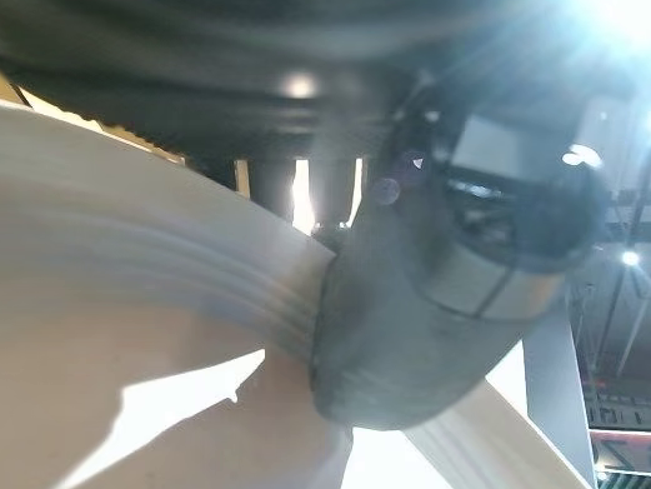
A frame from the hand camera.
distant one of the spot at [36, 380], the spot at [446, 133] - The spot at [36, 380]
the spot at [181, 473] distance from the spot at [369, 30] - 9 centimetres
depth to the spot at [369, 30] - 5 centimetres
depth of the spot at [286, 447] - 9 centimetres
depth at the spot at [11, 387] - 8 centimetres
camera range to the spot at [19, 153] - 8 centimetres
direct distance the spot at [446, 133]–the spot at [19, 153] - 8 centimetres
distance camera to the spot at [181, 473] - 8 centimetres
